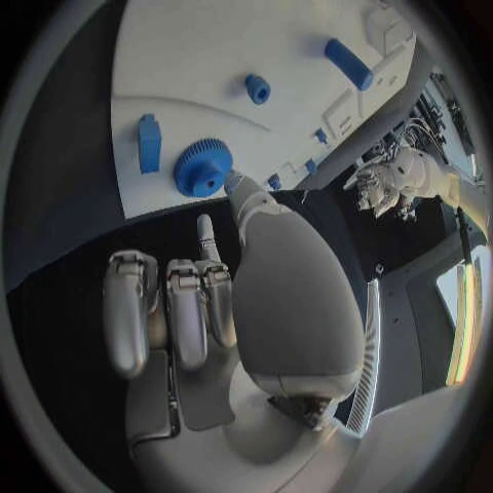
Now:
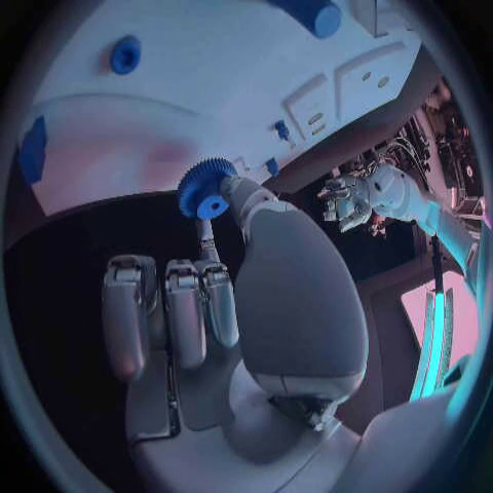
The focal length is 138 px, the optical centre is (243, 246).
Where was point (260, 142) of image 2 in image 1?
[304, 147]
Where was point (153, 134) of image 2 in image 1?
[237, 147]
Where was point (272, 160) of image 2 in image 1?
[310, 161]
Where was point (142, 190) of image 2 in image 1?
[214, 196]
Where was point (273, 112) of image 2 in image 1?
[314, 123]
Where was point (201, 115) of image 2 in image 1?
[271, 133]
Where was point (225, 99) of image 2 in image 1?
[288, 120]
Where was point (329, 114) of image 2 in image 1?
[354, 116]
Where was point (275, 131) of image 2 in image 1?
[315, 137]
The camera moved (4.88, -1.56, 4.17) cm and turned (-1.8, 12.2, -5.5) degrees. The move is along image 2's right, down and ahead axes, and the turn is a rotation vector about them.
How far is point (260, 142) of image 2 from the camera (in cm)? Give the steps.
Match in image 1: (304, 147)
Lens distortion: too large to triangulate
Depth by eye ≈ 17.3 cm
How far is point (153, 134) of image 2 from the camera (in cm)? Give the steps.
Match in image 1: (237, 147)
Lens distortion: too large to triangulate
Depth by eye ≈ 8.7 cm
